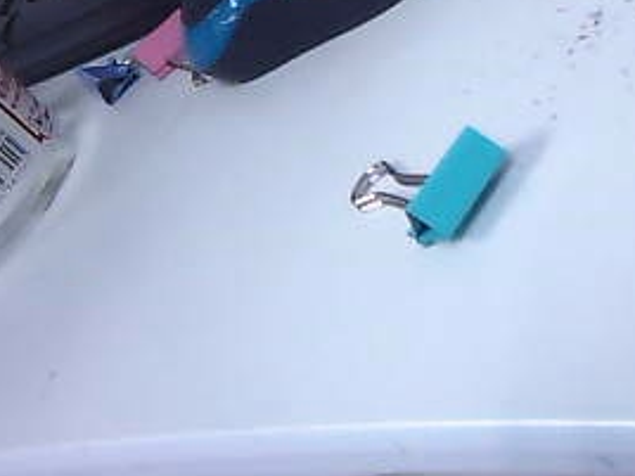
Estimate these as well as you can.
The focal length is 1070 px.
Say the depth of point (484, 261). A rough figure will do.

Approximately 237 millimetres.

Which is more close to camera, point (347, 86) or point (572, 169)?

Pretty sure it's point (572, 169).

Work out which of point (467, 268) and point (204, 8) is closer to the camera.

Should be point (467, 268).

